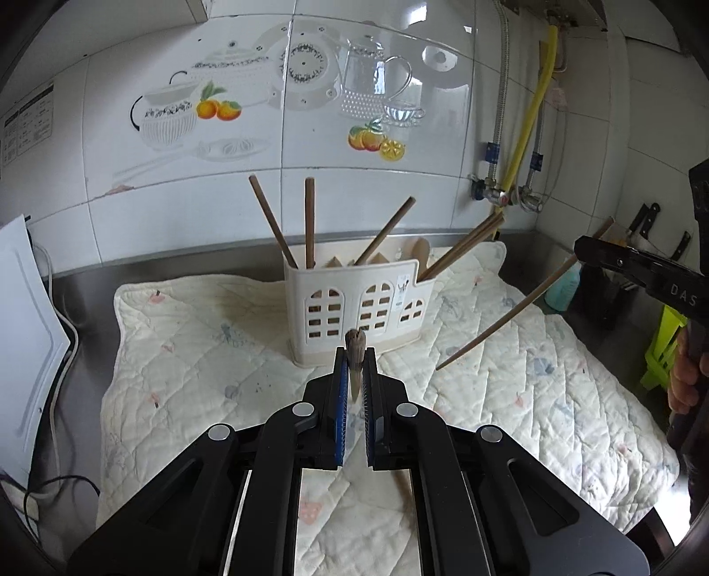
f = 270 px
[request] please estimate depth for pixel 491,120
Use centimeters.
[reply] approximately 42.7 centimeters
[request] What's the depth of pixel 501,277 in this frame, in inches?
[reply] approximately 24.7 inches
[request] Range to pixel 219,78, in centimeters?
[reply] approximately 25.4 centimeters
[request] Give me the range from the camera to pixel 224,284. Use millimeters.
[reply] approximately 379 millimeters
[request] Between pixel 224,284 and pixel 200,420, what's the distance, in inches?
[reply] approximately 8.1 inches
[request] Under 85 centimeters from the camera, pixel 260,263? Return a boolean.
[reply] true
